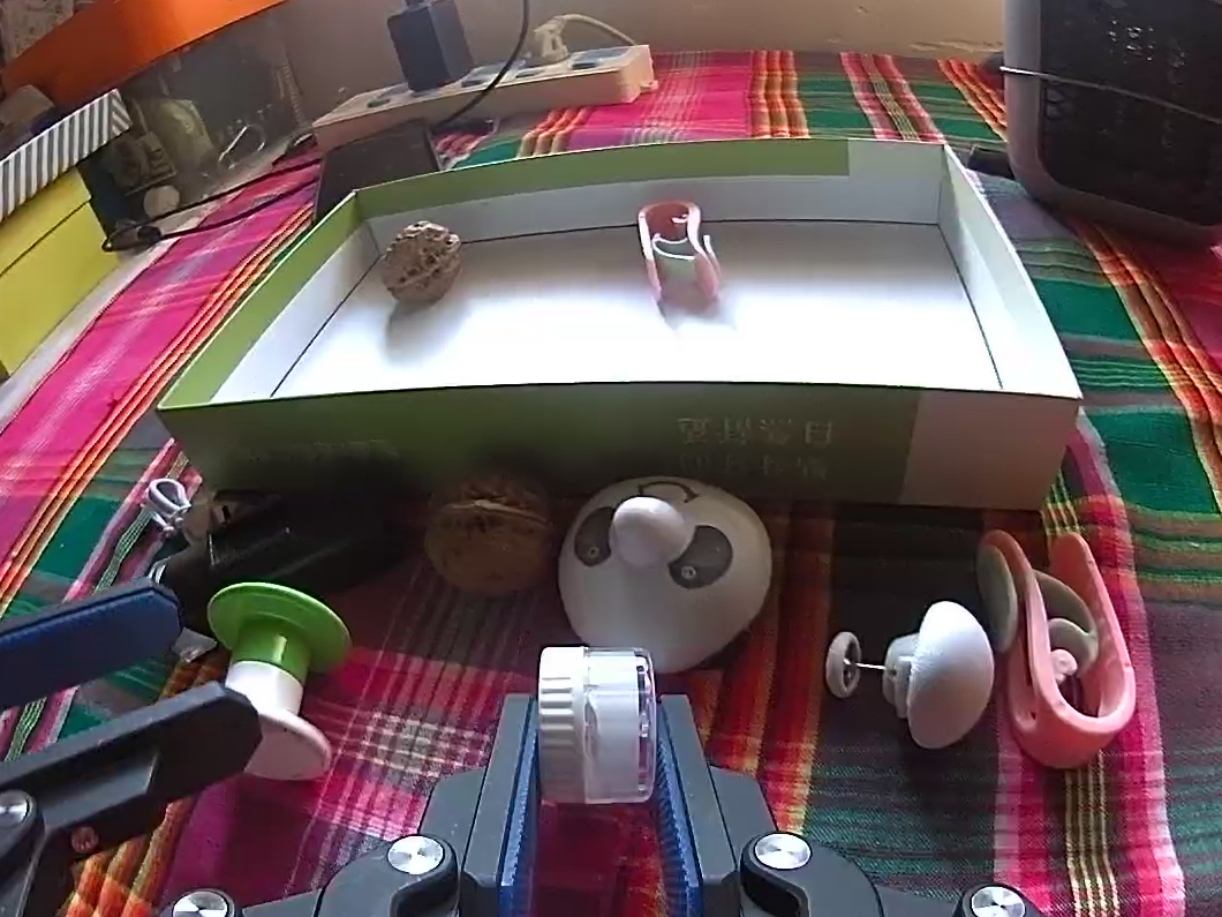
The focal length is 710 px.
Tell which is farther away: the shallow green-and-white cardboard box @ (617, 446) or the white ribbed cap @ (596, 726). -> the shallow green-and-white cardboard box
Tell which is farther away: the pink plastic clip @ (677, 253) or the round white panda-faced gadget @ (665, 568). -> the pink plastic clip
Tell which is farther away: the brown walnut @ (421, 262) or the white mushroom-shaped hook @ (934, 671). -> the brown walnut
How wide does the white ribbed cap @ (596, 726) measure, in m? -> 0.018 metres
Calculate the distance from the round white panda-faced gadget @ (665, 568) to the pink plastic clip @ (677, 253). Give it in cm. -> 13.2 centimetres
